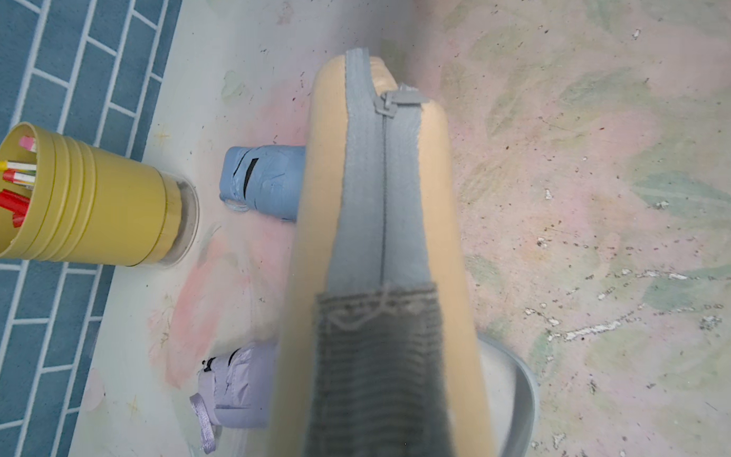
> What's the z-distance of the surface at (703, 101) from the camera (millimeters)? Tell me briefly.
In this image, the depth of the surface at (703, 101) is roughly 213 millimeters.
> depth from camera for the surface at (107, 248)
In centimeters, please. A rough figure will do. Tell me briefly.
The surface at (107, 248) lies at roughly 35 centimeters from the camera.
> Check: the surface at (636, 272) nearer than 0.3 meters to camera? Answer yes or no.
yes
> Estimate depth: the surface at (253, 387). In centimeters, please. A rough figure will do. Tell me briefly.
The surface at (253, 387) lies at roughly 30 centimeters from the camera.
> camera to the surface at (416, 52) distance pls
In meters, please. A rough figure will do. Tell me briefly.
The z-distance from the camera to the surface at (416, 52) is 0.31 meters.
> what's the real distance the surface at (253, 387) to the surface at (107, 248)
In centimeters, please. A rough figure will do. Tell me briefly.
Taking depth into account, the surface at (253, 387) and the surface at (107, 248) are 20 centimeters apart.
